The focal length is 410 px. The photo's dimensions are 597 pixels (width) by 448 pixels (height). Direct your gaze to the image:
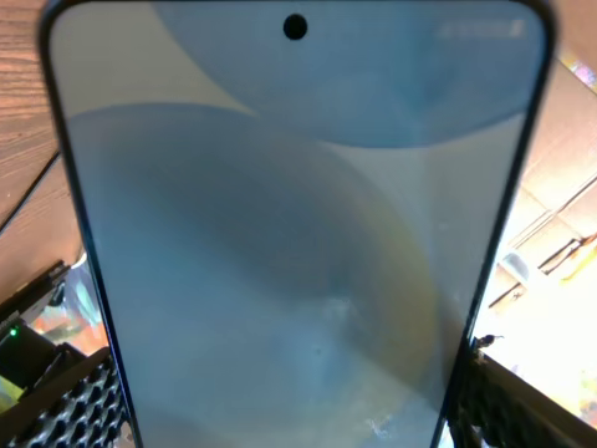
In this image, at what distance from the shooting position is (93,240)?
73 millimetres

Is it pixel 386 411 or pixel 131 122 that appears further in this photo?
pixel 386 411

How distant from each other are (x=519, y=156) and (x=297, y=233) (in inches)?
1.54

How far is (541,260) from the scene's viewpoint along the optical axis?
100.3 cm

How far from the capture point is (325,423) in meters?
0.093

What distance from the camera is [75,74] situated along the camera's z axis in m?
0.061

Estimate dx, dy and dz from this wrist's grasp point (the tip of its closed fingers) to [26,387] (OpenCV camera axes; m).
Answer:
(-0.320, 0.163, 0.366)

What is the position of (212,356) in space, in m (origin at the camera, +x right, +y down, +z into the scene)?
(-0.018, 0.028, 0.085)

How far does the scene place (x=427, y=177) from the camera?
2.76 inches

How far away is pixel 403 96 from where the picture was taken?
0.211 ft

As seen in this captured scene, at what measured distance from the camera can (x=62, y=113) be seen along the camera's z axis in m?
0.064

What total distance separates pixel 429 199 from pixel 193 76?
44mm

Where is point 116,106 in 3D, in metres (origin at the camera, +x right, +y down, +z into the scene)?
(-0.030, -0.019, 0.064)

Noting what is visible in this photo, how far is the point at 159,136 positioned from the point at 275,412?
6.5 centimetres

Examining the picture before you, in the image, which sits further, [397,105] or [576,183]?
[576,183]

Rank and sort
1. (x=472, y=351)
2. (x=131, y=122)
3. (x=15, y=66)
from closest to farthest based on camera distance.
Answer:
(x=131, y=122), (x=472, y=351), (x=15, y=66)

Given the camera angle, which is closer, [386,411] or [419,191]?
[419,191]

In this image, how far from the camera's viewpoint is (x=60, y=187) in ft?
1.390

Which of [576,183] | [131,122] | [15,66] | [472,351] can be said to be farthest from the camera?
[576,183]

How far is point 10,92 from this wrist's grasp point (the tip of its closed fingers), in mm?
268

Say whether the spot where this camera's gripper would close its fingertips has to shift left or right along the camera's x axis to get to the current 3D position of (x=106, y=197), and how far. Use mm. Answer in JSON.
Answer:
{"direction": "left", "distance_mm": 27}

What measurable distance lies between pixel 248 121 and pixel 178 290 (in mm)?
36

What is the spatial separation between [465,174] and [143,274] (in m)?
0.061

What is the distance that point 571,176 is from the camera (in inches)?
36.15

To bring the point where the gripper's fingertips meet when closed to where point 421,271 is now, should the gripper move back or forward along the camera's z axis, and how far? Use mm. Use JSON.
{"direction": "back", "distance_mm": 17}

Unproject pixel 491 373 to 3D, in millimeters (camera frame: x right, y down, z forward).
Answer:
(37, 29, 80)

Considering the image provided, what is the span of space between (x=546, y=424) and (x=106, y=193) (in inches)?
3.17
